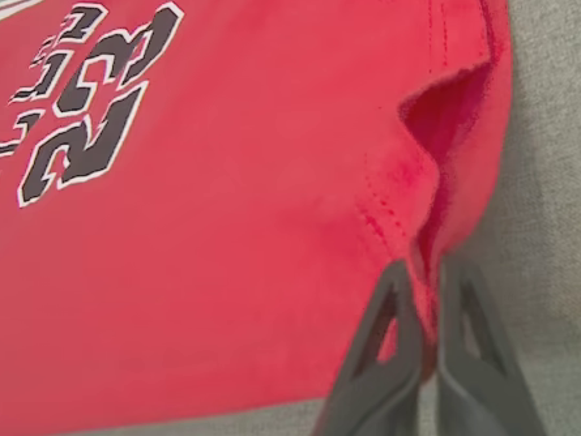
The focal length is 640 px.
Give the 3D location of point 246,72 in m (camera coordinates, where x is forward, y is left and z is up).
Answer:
(0.217, 0.014, 0.048)

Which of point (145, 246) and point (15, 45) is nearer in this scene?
point (145, 246)

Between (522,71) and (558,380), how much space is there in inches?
3.14

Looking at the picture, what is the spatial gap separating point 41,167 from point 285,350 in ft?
0.551

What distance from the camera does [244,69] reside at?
0.716ft

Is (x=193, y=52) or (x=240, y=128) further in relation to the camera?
(x=193, y=52)

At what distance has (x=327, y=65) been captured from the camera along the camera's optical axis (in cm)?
19.2

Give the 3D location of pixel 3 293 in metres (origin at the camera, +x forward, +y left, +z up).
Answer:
(0.263, 0.105, -0.028)

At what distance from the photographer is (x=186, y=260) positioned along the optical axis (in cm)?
19.9

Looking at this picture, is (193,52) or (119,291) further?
(193,52)

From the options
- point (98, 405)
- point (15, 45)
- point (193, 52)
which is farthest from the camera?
point (15, 45)

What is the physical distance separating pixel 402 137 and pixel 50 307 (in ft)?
0.490

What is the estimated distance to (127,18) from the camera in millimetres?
304

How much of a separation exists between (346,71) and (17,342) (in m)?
0.150

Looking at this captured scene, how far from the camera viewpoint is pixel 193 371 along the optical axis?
18.5cm

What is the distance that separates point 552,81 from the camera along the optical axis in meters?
0.154

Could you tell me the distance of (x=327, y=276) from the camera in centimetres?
16.2

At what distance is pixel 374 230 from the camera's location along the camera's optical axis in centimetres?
14.6

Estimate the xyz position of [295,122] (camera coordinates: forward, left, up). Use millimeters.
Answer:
(190, -2, 28)

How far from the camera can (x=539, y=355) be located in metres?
0.138

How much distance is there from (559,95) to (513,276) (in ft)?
0.155

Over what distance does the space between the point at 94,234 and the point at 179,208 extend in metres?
0.043

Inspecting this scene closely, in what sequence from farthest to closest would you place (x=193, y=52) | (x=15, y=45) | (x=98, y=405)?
(x=15, y=45) → (x=193, y=52) → (x=98, y=405)
